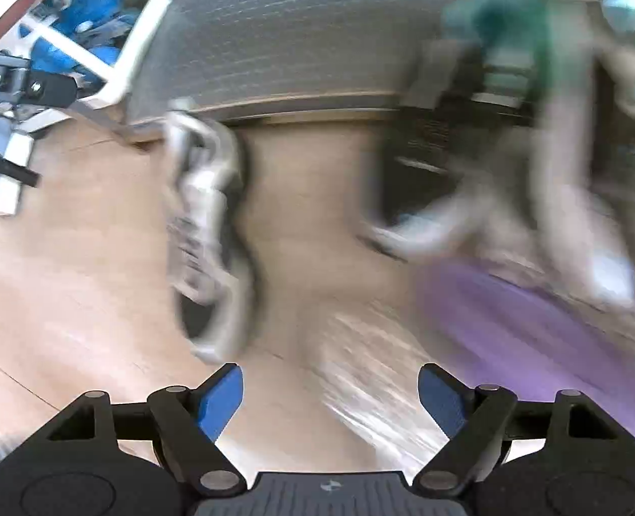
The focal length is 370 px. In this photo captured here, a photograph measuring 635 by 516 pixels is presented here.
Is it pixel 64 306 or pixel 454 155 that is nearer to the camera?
pixel 454 155

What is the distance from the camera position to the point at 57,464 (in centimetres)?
5.0

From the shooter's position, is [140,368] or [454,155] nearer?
[454,155]

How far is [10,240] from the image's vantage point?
61.2cm

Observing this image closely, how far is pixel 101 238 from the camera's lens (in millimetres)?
508

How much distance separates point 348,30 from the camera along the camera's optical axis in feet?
1.275

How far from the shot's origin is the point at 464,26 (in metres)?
0.262

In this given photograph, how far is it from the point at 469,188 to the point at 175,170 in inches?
11.18

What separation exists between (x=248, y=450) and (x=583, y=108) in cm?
44.6

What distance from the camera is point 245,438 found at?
1.230ft

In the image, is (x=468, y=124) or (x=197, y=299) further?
(x=197, y=299)

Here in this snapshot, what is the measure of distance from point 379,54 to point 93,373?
0.561 meters

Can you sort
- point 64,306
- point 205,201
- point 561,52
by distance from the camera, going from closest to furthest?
point 561,52 < point 205,201 < point 64,306

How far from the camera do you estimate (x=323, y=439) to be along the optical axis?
0.357 metres

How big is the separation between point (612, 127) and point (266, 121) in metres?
0.358

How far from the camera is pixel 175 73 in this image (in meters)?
0.458

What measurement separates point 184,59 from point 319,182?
11.04 inches

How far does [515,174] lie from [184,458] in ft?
0.959

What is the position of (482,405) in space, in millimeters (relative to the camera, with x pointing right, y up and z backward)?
(40, -35, -80)

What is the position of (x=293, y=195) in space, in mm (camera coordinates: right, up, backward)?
(-26, 68, -411)

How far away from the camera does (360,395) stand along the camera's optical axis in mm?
289

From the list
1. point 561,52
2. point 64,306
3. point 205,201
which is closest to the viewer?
point 561,52

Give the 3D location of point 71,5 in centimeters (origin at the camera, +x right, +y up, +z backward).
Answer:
(-38.0, 39.4, -39.2)
